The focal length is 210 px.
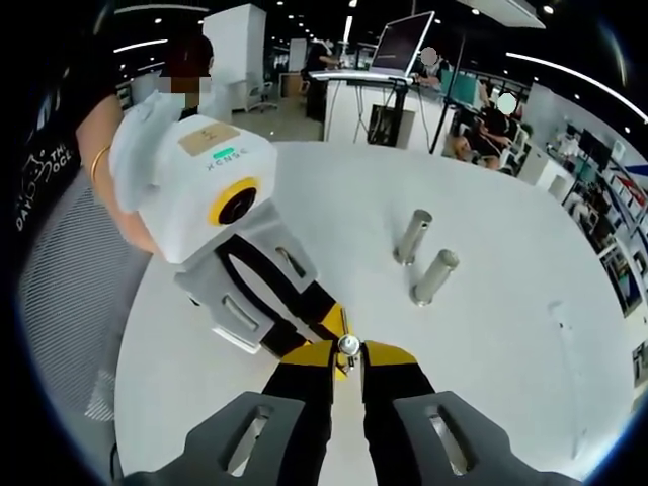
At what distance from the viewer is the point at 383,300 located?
20.5 centimetres

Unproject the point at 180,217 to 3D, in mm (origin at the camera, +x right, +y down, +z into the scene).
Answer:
(-60, -12, 66)

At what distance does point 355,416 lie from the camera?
130 millimetres

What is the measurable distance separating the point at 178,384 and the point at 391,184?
40.0 cm

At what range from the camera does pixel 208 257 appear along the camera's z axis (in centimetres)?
11.0

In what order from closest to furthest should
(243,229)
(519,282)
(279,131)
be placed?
(243,229)
(519,282)
(279,131)

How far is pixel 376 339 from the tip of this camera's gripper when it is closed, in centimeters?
6.3

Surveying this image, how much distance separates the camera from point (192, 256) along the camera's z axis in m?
0.093

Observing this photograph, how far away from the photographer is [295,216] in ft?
0.908

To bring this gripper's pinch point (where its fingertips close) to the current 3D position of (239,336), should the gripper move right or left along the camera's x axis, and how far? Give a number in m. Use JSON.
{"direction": "left", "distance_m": 0.060}

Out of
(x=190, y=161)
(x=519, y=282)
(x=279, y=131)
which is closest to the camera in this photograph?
(x=190, y=161)

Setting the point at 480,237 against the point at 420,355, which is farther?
the point at 480,237

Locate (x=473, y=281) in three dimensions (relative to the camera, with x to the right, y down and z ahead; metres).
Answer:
(0.169, 0.042, 0.226)

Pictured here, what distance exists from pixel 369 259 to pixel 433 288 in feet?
0.266

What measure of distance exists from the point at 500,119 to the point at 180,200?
2409 mm

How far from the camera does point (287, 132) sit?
2.442 m

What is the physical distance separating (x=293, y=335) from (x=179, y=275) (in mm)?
78

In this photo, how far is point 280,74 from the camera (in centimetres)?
320.1

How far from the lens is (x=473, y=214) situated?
324 mm

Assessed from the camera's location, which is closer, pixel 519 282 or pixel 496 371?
pixel 496 371

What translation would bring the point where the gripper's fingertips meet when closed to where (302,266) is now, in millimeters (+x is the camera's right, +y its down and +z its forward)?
(-27, -49, 20)

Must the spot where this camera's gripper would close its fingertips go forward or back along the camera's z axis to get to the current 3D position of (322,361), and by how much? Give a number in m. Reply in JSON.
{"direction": "back", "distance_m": 0.034}

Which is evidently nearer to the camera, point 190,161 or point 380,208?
point 190,161

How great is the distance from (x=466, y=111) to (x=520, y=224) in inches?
88.20

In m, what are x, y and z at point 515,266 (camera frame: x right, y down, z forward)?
(0.278, 0.030, 0.248)

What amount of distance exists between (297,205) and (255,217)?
6.44 inches

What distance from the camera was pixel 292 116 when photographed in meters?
2.970
